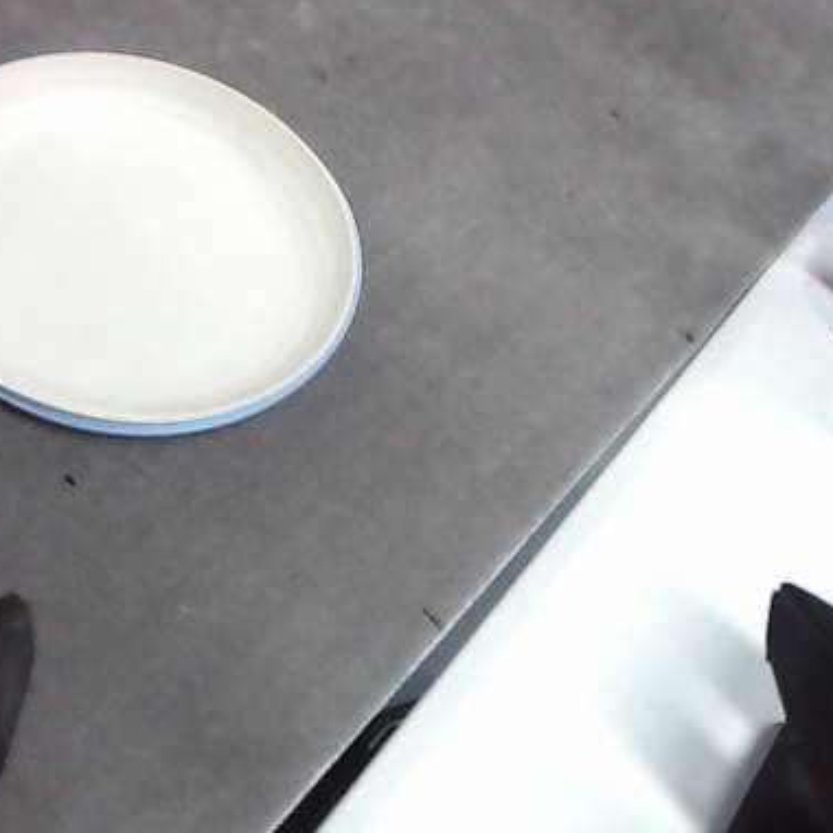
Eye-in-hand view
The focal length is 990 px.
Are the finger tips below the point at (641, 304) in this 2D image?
yep

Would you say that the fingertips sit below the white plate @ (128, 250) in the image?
yep

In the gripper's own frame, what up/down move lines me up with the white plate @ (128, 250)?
3.5cm down

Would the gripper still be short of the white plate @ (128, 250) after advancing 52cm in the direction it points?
nope

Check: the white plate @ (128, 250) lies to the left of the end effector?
yep

